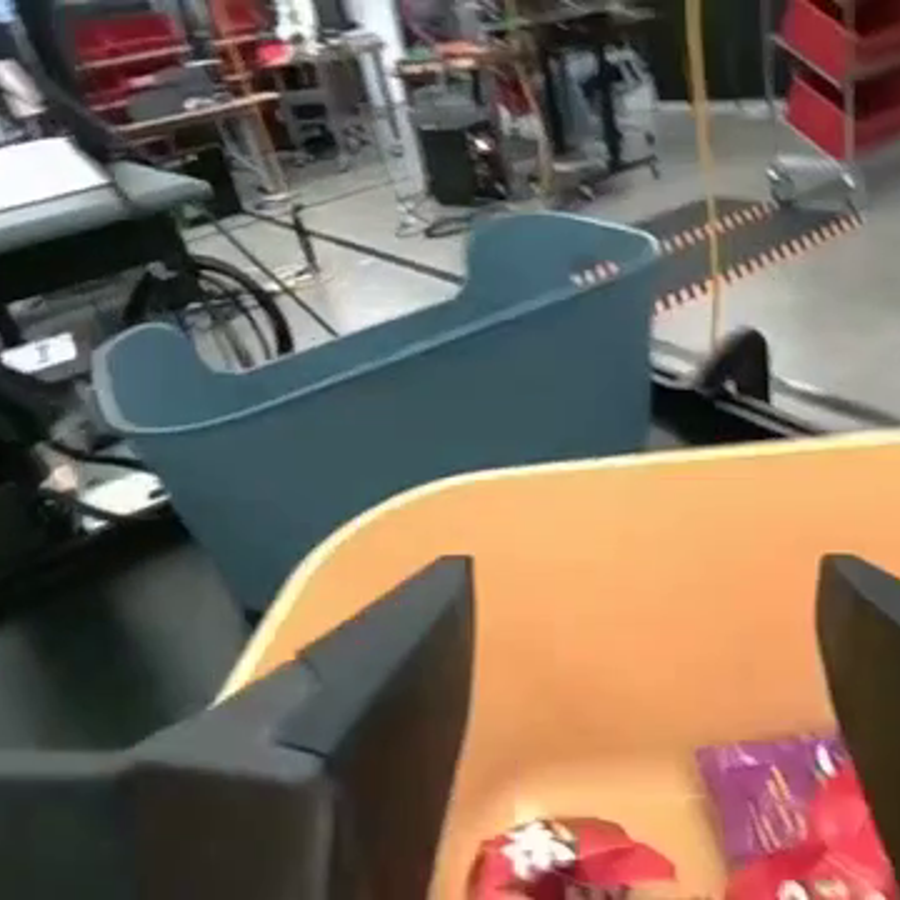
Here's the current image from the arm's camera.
Please report the left/right offset of the red packet seen at (551,858) from the gripper. I need it in centimeters. Tell me briefly. About 1.5cm left, I think.
Please report the left/right offset of the blue bin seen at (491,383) from the gripper. I need it in centimeters. Tell me briefly. About 4.7cm left, I think.
